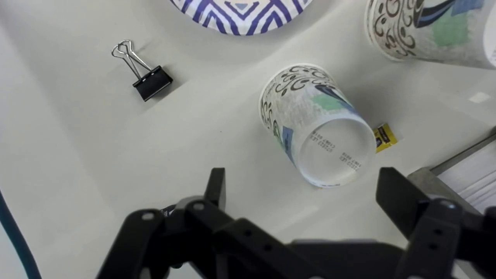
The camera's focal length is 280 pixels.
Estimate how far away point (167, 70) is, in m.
0.280
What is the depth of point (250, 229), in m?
0.094
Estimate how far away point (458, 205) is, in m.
0.116
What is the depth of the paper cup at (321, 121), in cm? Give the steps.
Physical size ≈ 6.3 cm
Opposite edges: (284, 150), (348, 101)
Size in pixels = √((348 - 284)² + (150 - 101)²) = 81 px
Distance from the camera = focal length × physical size / size in pixels = 280 × 6.3 / 81 = 21.8 cm
